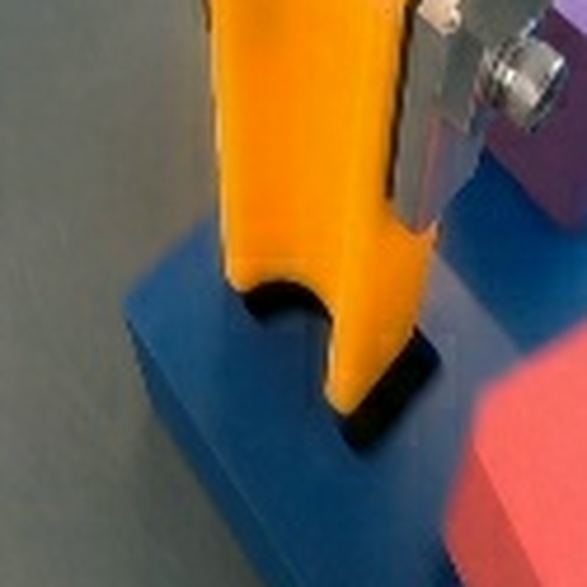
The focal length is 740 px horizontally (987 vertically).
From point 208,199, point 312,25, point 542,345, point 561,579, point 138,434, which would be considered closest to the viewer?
point 561,579

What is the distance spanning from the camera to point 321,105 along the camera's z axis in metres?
0.17

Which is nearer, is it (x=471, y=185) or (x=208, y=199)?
(x=471, y=185)

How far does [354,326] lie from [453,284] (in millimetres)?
48

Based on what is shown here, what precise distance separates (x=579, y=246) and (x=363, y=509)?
0.09 m

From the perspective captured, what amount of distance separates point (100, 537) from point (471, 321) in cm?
12.4

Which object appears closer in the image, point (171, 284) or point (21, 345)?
point (171, 284)

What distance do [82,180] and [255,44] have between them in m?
0.15

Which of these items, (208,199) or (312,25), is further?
(208,199)

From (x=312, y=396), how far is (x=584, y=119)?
89 mm

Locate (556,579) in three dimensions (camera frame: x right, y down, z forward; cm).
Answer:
(4.4, 3.6, 12.5)

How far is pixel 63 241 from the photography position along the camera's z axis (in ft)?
0.91

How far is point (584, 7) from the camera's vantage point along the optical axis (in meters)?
0.18

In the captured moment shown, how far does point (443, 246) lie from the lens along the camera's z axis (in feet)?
0.69

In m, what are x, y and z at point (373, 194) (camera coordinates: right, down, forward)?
(0.016, -0.015, 0.143)

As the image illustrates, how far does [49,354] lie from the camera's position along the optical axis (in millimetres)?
258

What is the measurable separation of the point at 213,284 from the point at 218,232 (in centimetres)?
1.4

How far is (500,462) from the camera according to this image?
133 millimetres

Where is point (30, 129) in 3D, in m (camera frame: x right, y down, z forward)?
(-0.109, -0.051, 0.300)

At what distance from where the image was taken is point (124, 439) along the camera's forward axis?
245mm

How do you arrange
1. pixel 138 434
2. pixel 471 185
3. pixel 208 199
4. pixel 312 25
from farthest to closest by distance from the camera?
1. pixel 208 199
2. pixel 138 434
3. pixel 471 185
4. pixel 312 25

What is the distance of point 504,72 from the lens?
111mm

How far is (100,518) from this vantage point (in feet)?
0.77
